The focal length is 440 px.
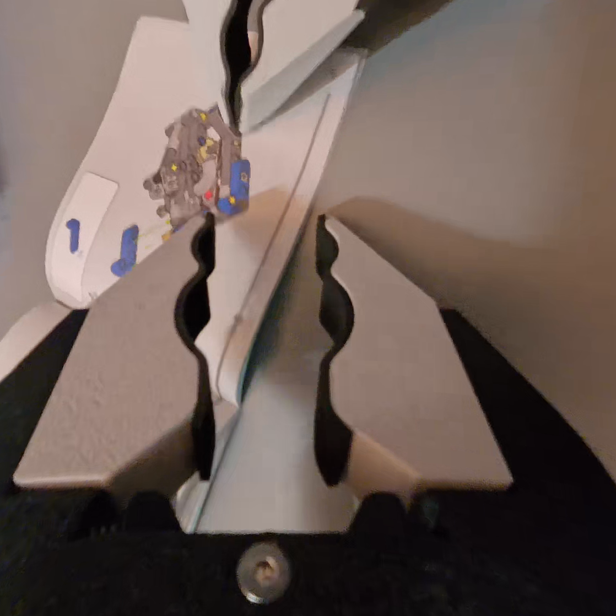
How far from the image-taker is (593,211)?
12.8cm

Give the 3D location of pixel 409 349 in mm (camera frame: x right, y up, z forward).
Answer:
(19, -7, 89)

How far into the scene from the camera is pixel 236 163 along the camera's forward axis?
0.161 m

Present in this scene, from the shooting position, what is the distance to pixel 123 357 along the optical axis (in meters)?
0.081

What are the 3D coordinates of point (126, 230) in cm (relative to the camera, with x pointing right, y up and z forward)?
(-7.9, 3.4, 17.9)

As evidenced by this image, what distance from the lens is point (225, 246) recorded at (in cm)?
16.4

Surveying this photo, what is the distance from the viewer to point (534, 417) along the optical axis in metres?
0.079

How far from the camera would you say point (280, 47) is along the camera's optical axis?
4.64 inches

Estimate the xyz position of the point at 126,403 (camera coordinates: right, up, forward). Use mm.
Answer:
(-31, -15, 74)

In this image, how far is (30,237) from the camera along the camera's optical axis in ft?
0.658

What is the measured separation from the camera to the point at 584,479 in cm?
7.0

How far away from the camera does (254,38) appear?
156 millimetres
